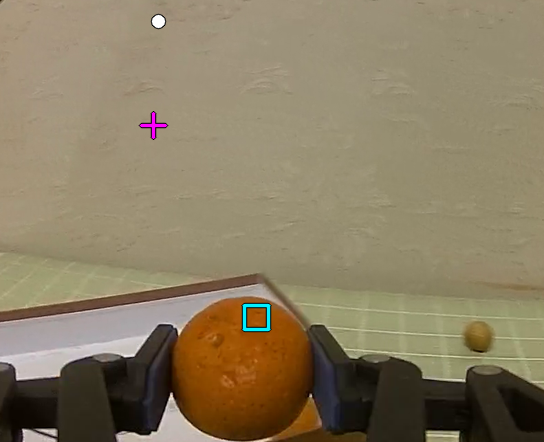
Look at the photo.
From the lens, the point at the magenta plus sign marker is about 0.545 m away.
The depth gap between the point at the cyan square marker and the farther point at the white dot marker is 0.370 m.
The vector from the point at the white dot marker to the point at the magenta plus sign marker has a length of 0.114 m.
